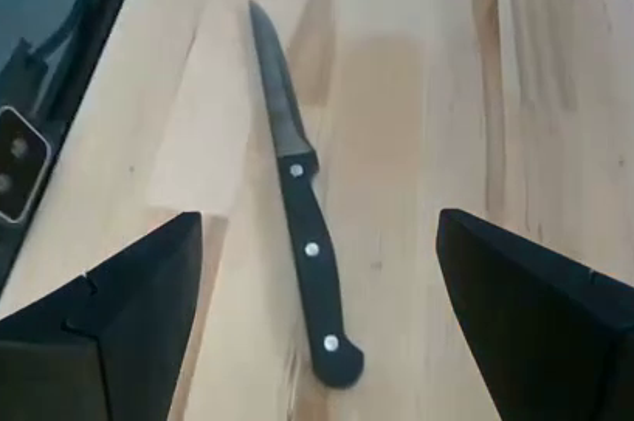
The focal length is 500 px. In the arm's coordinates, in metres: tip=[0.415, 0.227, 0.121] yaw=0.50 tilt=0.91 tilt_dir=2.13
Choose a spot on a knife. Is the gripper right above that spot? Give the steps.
Knife: pixel (338, 358)
Going straight down, the gripper lands at: (328, 331)
Offset right in the picture ≈ 0.003 m
Offset up in the picture ≈ -0.011 m
Picture right, in the arm's axes = (cos(yaw), sin(yaw)) = (cos(0.50), sin(0.50)) = (0.878, 0.479)
Picture up, in the arm's axes = (-sin(yaw), cos(yaw)) = (-0.479, 0.878)
Move = offset right * picture right + offset up * picture up = 0.003 * (0.878, 0.479) + (-0.011) * (-0.479, 0.878) = (0.008, -0.008) m
New position = tip + move = (0.415, 0.227) + (0.008, -0.008) = (0.423, 0.219) m
Distance to move = sqrt(0.008^2 + (-0.008)^2) = 0.011 m
Lined up (within 0.02 m)? 0.011 < 0.02, so yes
